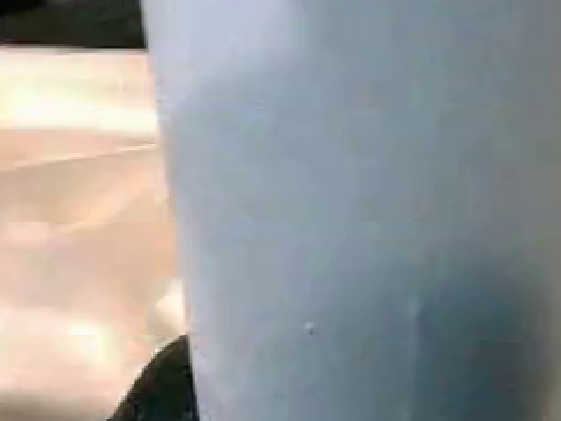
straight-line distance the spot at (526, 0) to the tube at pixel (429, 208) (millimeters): 14
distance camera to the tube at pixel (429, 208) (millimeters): 46
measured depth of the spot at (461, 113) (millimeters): 44
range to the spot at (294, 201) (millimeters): 49
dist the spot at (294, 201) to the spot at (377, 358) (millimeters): 13
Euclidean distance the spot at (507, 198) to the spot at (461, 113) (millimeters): 7
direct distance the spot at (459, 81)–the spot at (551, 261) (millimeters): 15
